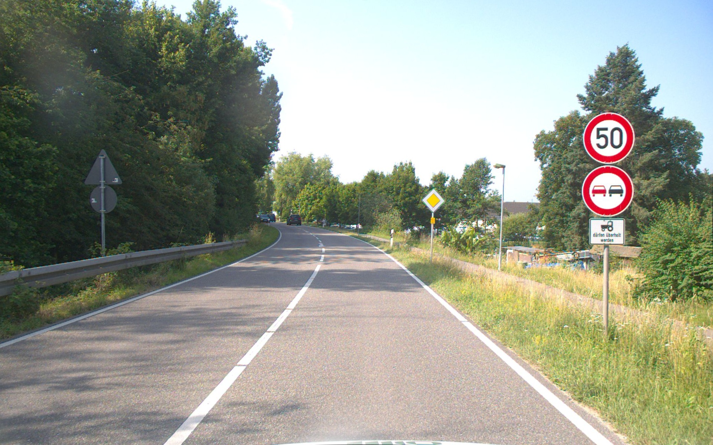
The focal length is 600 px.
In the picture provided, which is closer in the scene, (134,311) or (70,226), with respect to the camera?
(134,311)

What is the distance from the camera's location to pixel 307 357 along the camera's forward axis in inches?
278

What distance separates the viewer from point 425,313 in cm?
1070

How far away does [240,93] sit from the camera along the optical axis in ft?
143

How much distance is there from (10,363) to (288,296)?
6.57 meters

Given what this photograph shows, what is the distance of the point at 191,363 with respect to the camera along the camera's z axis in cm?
666

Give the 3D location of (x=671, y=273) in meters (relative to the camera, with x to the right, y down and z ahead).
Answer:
(7.48, 1.25, 14.52)

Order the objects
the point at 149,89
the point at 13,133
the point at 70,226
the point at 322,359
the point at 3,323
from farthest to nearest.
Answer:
the point at 149,89 → the point at 70,226 → the point at 13,133 → the point at 3,323 → the point at 322,359

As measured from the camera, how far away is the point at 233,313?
10323 mm

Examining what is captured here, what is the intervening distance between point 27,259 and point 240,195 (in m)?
32.9

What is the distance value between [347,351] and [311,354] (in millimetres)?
512

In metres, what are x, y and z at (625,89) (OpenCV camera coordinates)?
(26.41, -12.37, 60.18)

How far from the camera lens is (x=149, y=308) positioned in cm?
1083

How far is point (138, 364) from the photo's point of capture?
21.7 ft

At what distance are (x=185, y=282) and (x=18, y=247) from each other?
24.2 ft

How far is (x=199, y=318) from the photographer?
9862mm

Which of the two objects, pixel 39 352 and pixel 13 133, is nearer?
pixel 39 352

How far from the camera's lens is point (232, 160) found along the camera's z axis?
145 ft

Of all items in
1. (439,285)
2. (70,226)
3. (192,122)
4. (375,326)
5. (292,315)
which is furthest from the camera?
(192,122)

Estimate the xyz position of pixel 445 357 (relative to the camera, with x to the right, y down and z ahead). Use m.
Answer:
(0.99, 1.59, 7.20)

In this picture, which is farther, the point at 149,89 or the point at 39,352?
the point at 149,89

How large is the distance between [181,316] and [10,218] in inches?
408

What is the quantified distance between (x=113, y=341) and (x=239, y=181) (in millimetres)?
40050
